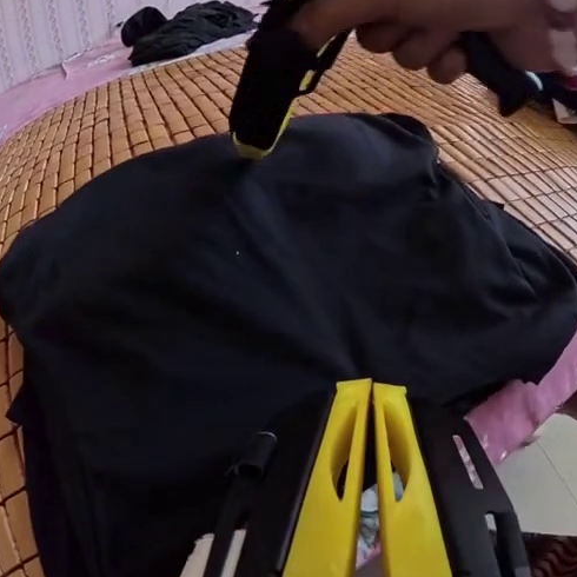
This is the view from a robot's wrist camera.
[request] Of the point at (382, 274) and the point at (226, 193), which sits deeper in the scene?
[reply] The point at (226, 193)
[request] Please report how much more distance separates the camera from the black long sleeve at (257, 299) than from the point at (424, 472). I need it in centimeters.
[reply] 10.0 centimeters
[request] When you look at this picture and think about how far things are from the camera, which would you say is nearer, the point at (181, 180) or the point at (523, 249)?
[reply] The point at (523, 249)
